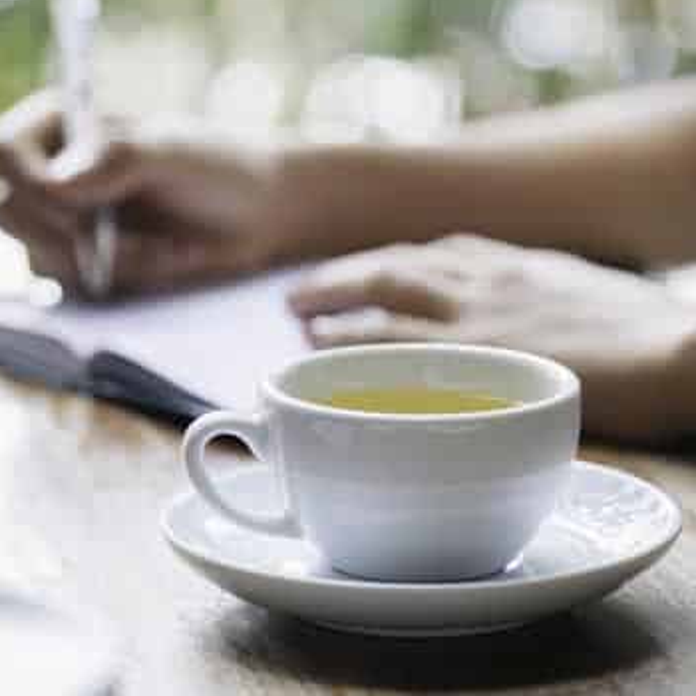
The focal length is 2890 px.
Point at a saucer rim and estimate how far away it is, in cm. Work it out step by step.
Pixel: (436, 587)
Endpoints: (177, 551), (679, 535)
Span in pixels = √((679 − 177)² + (551 − 535)²) = 502 px
Physical span ≈ 14.4 cm
Distance = focal length × physical span ÷ span in pixels = 2890 × 14.4 ÷ 502 = 82.9 cm
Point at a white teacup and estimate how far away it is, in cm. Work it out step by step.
Pixel: (406, 460)
Endpoints: (187, 468), (573, 452)
Span in pixels = √((573 − 187)² + (468 − 452)²) = 386 px
Physical span ≈ 11.2 cm
Distance = focal length × physical span ÷ span in pixels = 2890 × 11.2 ÷ 386 = 83.9 cm
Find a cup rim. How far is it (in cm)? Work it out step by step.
Pixel: (426, 418)
Endpoints: (263, 386), (577, 382)
Span in pixels = √((577 − 263)² + (386 − 382)²) = 314 px
Physical span ≈ 9.4 cm
Distance = focal length × physical span ÷ span in pixels = 2890 × 9.4 ÷ 314 = 86.5 cm
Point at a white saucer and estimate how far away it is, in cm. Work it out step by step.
Pixel: (512, 597)
Endpoints: (181, 557), (667, 549)
Span in pixels = √((667 − 181)² + (557 − 549)²) = 486 px
Physical span ≈ 14.1 cm
Distance = focal length × physical span ÷ span in pixels = 2890 × 14.1 ÷ 486 = 83.8 cm
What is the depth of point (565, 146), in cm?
144.0
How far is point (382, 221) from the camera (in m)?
1.388
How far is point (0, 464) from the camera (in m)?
1.029
